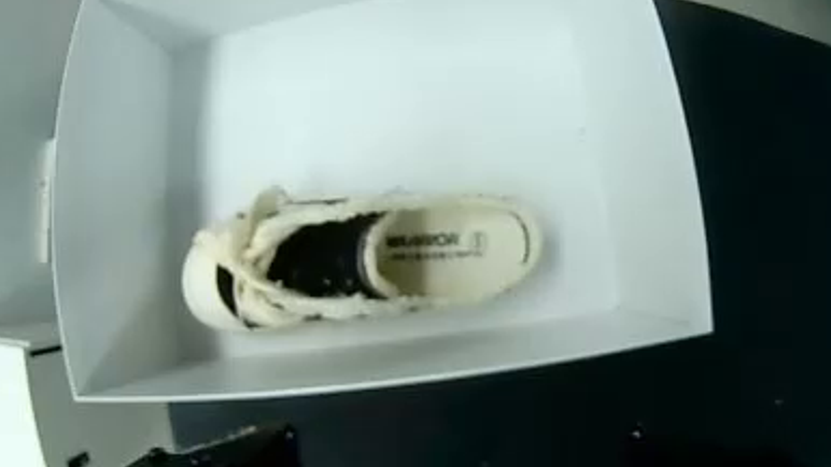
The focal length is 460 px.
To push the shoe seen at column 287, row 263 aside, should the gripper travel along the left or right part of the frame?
left
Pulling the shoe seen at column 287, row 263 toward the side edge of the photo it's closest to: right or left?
left
